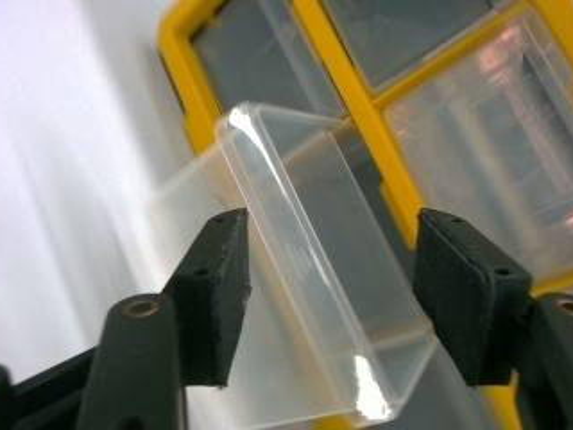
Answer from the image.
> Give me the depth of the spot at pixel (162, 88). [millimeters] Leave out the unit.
275
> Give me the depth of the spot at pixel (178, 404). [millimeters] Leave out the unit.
48
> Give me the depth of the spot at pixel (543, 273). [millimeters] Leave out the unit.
179
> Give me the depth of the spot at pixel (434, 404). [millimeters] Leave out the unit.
212
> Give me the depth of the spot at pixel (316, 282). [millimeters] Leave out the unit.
127
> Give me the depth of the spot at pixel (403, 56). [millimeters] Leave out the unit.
203
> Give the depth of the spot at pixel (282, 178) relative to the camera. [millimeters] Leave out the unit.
135
